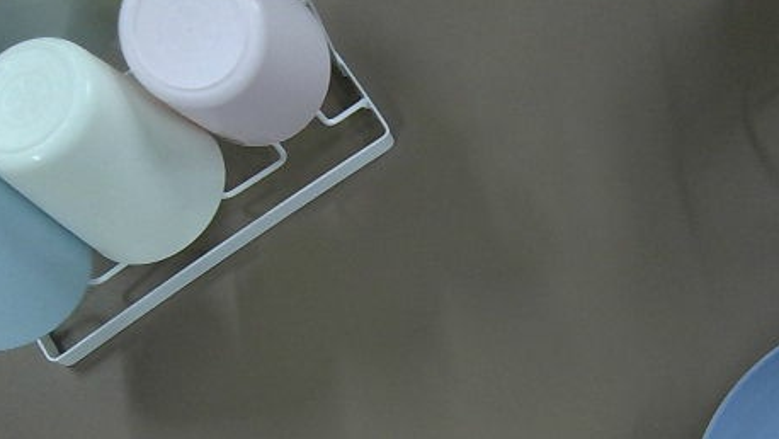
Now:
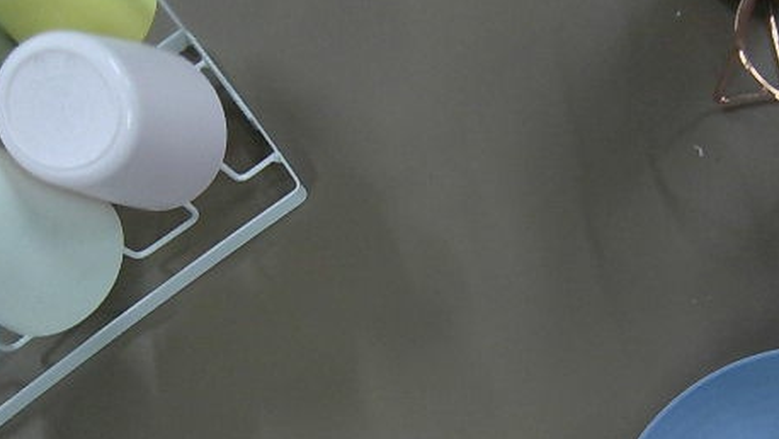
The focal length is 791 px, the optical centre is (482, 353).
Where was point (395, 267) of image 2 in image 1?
[481, 216]
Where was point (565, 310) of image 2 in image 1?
[653, 264]
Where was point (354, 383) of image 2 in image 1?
[438, 330]
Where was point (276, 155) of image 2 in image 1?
[365, 101]
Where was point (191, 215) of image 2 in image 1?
[279, 157]
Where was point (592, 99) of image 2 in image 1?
[685, 54]
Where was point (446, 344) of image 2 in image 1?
[532, 294]
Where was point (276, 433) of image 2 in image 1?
[359, 376]
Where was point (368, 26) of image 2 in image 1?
out of view
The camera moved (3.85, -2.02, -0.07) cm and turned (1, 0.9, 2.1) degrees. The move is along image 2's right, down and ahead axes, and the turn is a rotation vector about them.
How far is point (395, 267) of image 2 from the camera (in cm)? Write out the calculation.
Match in image 1: (481, 216)
Lens distortion: small
With the camera's turn undone = (481, 216) rotated by (-1, -0.9, -2.1) degrees = (464, 231)
Disparity in x = 464 - 395 = 69 px
Pixels from centre = 464 - 482 = -18 px
Depth = (focal length * move right - pixels from centre * move ahead) / disparity = (791 * 3.85 - (-18) * (-0.07)) / 69 = (3045.35 - 1.26) / 69 = 3044.09 / 69 = 44.1 cm
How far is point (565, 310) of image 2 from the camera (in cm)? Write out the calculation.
Match in image 1: (653, 264)
Lens distortion: small
With the camera's turn undone = (653, 264) rotated by (-1, -0.9, -2.1) degrees = (637, 272)
Disparity in x = 637 - 565 = 72 px
Pixels from centre = 637 - 482 = 155 px
Depth = (focal length * move right - pixels from centre * move ahead) / disparity = (791 * 3.85 - 155 * (-0.07)) / 72 = (3045.35 - (-10.85)) / 72 = 3056.2 / 72 = 42.4 cm
